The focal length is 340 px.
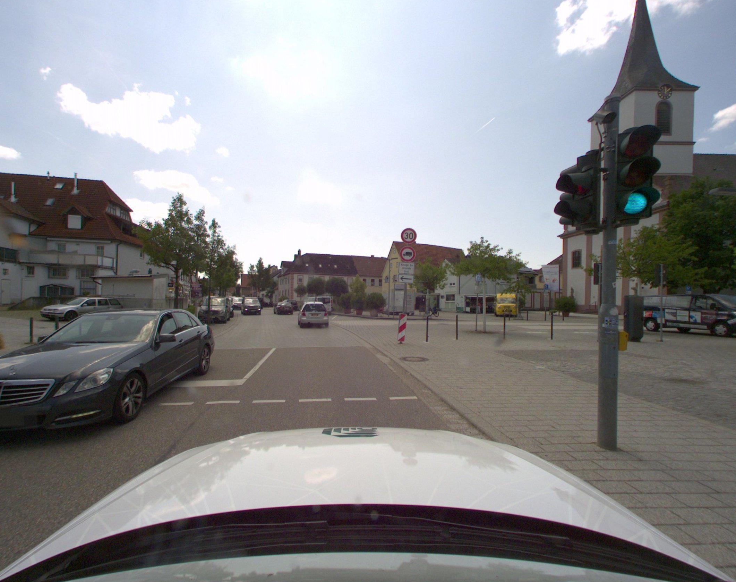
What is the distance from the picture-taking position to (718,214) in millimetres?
29638

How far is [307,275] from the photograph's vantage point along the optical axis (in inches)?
2750

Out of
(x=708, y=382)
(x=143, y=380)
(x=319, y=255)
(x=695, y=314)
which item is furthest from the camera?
(x=319, y=255)

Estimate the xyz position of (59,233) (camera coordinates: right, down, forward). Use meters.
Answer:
(-30.65, -5.66, 31.40)

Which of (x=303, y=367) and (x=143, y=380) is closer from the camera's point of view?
(x=143, y=380)

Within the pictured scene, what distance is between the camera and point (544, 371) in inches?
291

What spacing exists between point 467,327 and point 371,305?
990 cm

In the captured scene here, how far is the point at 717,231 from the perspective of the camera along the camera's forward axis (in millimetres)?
30742

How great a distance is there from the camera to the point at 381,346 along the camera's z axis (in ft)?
37.5

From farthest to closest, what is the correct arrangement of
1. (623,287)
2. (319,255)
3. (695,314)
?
(319,255) > (623,287) > (695,314)

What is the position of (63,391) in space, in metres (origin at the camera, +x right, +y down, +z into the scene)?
(-3.78, 1.23, 3.87)

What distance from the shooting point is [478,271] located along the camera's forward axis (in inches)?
650

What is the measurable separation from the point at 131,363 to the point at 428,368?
18.6 feet

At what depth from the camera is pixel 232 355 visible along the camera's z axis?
948cm

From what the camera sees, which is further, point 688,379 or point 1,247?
point 1,247

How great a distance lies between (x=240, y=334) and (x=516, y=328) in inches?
627

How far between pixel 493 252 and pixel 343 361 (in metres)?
12.9

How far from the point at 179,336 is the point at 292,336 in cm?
971

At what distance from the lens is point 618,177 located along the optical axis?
3.41m

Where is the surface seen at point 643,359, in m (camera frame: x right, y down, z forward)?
(7.11, 1.77, 9.25)

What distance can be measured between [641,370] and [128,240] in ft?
140

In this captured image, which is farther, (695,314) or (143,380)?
(695,314)

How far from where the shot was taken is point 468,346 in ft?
37.6
